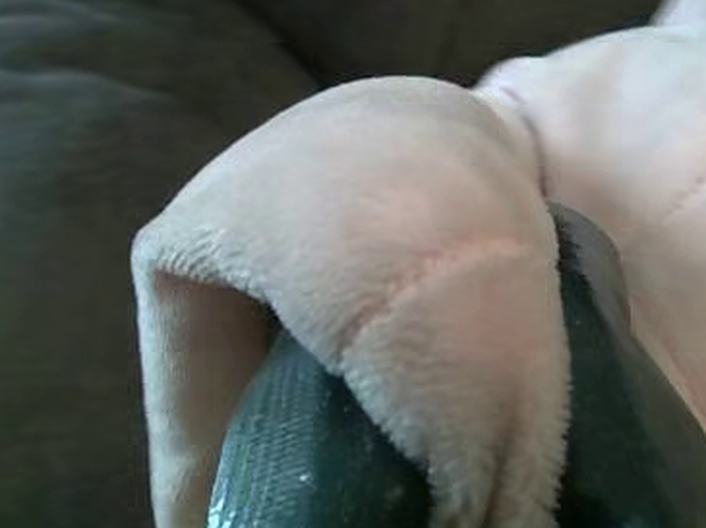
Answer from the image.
need distance the point at x=267, y=236 to the point at x=399, y=358
I need it in inches.
0.6 inches.
Which is the more distant of the point at x=24, y=316 and the point at x=267, y=236?
The point at x=24, y=316.
quick q: the point at x=231, y=333 farther from cam than the point at x=399, y=358?
Yes.
The point at x=24, y=39 is how far from the camera, in inches?
16.7 inches.
